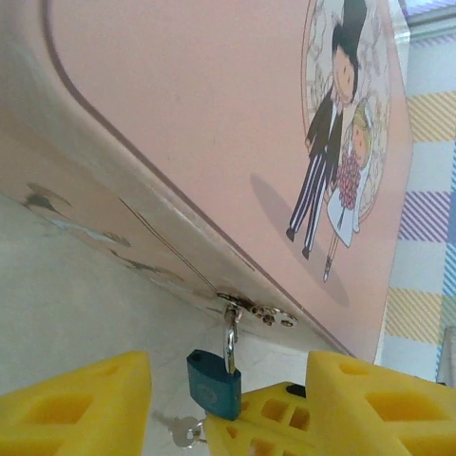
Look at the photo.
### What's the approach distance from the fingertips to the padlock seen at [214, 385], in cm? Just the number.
4.1

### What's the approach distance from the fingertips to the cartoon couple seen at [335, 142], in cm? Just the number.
8.0

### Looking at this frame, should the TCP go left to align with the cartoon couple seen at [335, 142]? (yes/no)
No.

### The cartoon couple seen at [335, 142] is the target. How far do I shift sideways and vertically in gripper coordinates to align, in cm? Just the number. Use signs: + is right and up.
[4.3, 3.8]

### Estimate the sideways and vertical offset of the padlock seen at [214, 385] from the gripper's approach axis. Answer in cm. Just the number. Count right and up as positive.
[-0.5, -5.2]

